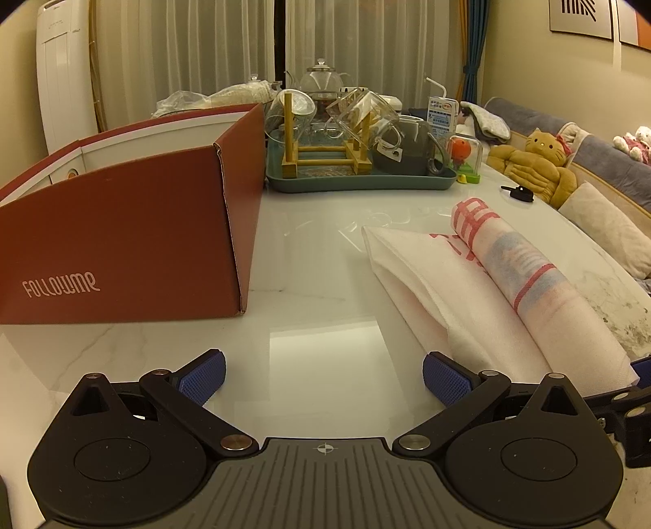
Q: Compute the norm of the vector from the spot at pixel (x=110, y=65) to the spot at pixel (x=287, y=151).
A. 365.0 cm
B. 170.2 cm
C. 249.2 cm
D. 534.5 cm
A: B
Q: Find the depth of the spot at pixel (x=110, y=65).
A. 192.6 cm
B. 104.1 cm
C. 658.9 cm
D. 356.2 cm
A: B
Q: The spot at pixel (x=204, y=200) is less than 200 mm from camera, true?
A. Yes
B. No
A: A
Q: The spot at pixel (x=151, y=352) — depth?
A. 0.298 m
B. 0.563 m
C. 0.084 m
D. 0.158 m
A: D
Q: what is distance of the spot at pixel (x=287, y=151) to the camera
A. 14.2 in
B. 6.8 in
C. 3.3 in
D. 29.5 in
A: A
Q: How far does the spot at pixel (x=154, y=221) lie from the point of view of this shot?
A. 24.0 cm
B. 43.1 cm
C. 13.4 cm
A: C
